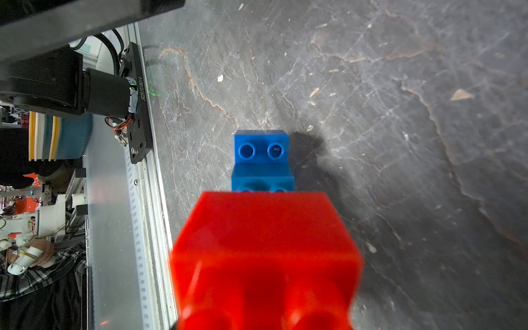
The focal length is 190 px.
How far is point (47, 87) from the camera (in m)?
0.215
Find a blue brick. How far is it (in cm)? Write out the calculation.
Position in the image: (252, 176)
Edges: (231, 177), (293, 177)
Size in pixels = 293 - 231 = 62 px
Physical size ≈ 3.1 cm
Distance = focal length * physical size / size in pixels = 190 * 3.1 / 62 = 9.5 cm
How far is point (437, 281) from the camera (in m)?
0.081
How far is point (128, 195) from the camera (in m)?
0.340
